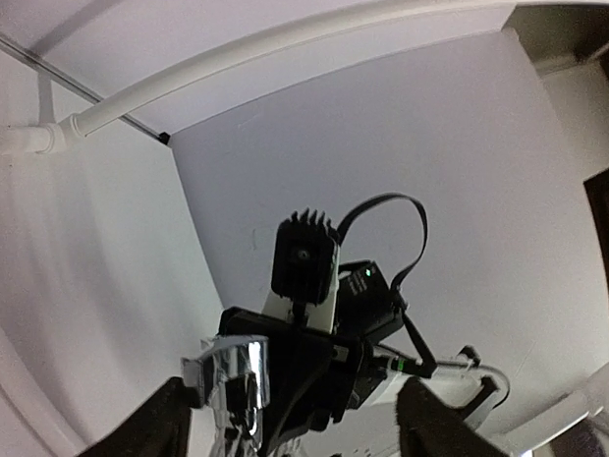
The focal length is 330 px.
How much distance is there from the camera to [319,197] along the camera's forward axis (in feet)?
2.339

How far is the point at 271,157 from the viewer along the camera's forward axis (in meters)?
0.721

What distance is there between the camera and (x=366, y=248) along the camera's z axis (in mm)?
704

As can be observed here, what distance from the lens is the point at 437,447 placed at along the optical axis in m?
0.064

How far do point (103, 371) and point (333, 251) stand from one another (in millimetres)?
271

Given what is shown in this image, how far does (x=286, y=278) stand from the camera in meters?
0.196

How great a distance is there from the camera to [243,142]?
72.5 centimetres

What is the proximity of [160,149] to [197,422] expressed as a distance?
1.678ft

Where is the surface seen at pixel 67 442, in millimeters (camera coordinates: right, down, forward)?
(-193, 177, 187)

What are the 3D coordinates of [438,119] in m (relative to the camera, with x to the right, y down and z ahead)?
(0.313, -0.252, 0.708)

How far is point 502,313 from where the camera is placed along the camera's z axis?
68.1 centimetres

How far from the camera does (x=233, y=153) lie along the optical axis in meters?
0.725

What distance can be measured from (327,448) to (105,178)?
0.740m

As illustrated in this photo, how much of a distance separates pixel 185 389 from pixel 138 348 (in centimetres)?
32.2

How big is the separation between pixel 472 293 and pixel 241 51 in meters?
0.681

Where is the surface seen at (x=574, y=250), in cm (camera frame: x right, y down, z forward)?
(70.3, 5.9, 67.6)

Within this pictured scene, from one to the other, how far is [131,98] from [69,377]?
267 millimetres

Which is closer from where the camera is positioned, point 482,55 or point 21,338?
point 21,338

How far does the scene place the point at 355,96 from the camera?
0.719 m

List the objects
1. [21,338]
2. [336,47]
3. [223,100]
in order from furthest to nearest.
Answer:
[223,100], [336,47], [21,338]

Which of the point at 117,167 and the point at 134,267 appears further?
the point at 117,167

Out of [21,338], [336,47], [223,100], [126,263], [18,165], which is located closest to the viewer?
[21,338]

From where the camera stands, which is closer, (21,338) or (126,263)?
(21,338)
